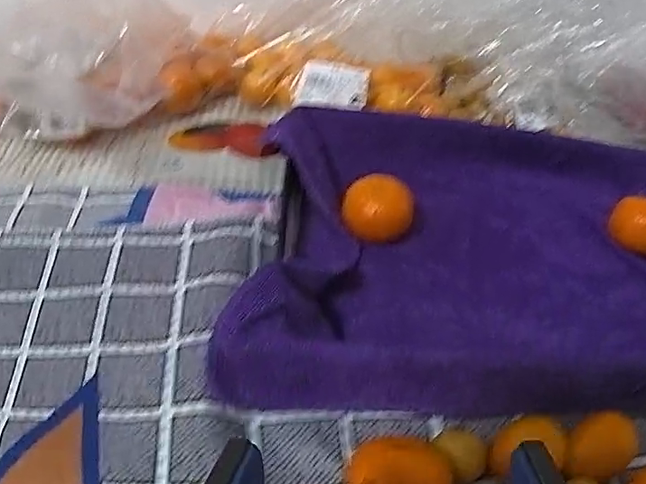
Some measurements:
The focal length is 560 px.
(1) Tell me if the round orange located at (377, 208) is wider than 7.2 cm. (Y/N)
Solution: N
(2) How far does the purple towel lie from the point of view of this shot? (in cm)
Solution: 30.9
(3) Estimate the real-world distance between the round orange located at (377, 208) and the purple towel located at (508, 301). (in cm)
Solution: 9.0
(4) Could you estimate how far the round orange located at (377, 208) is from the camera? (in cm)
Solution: 30.5
